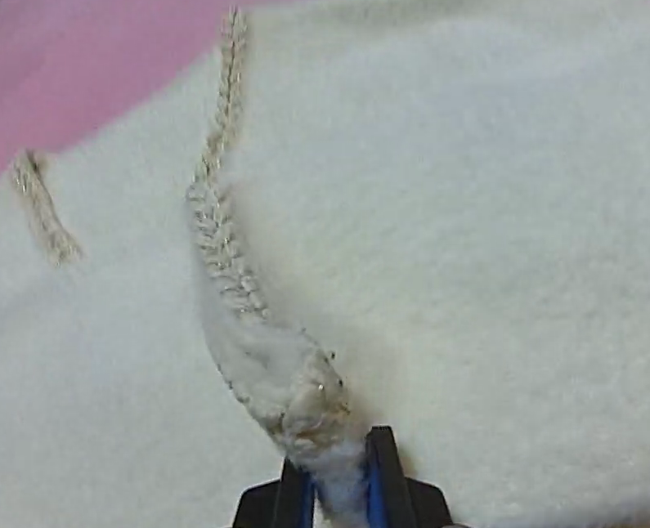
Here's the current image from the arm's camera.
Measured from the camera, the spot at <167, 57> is 0.37m away.
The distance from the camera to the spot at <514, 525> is 0.11m.
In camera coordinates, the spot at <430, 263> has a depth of 0.16m.
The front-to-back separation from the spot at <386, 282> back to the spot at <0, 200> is 0.13m.
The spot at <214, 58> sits 0.26m from the camera.
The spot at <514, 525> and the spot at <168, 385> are 0.13m apart.
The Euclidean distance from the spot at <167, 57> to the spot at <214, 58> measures 0.14m.
